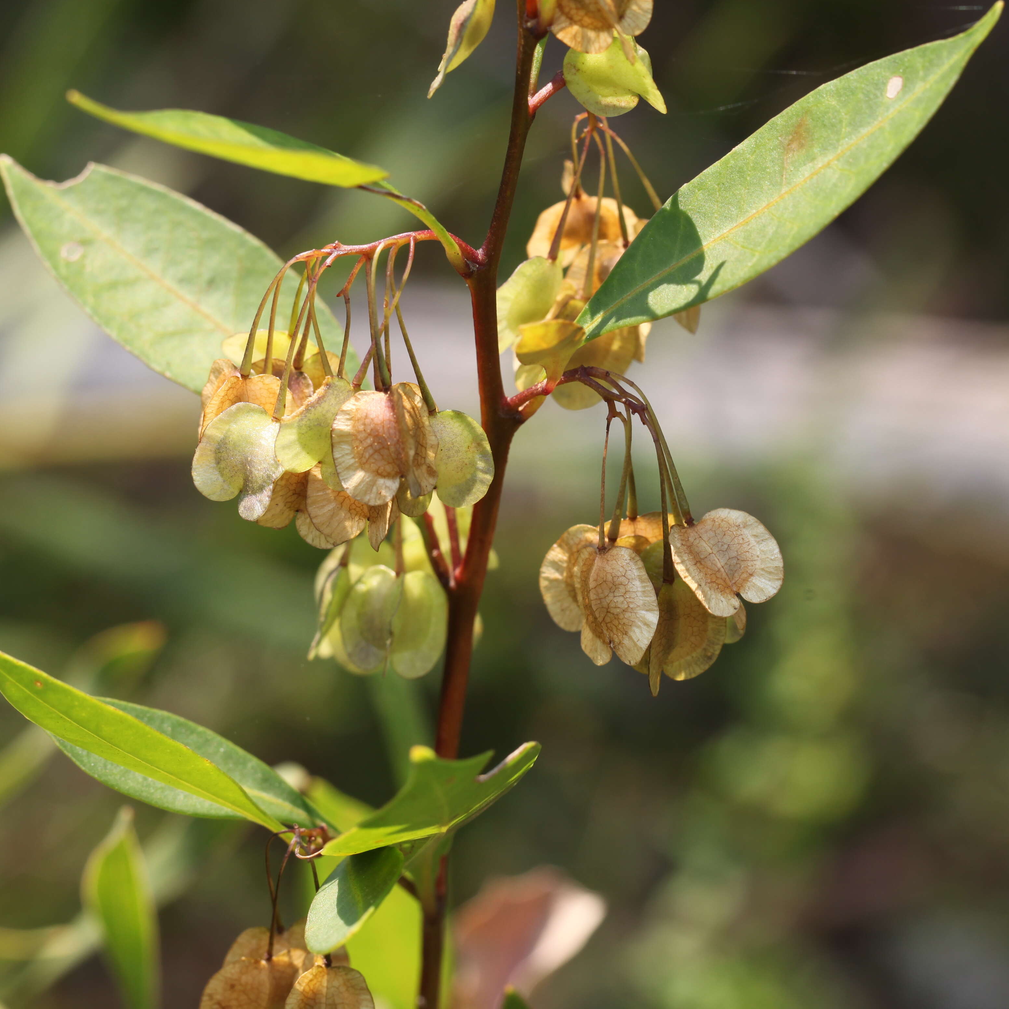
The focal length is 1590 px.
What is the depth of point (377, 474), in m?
0.207
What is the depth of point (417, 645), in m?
0.243
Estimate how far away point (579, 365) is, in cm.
23.5
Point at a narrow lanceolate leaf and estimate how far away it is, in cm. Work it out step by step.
Pixel: (779, 185)
Edge pixels: (585, 332), (1003, 6)
Size in pixels = sqrt((1003 - 585)**2 + (332 - 6)**2) = 530 px
Physical size ~ 7.1 cm
Depth = focal length * physical size / size in pixels = 1590 * 7.1 / 530 = 21.3 cm
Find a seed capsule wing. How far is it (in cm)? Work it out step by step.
Pixel: (620, 601)
Edge pixels: (609, 548), (633, 663)
Size in pixels = sqrt((633 - 609)**2 + (663 - 548)**2) = 117 px
Physical size ~ 1.6 cm
Depth = focal length * physical size / size in pixels = 1590 * 1.6 / 117 = 21.7 cm
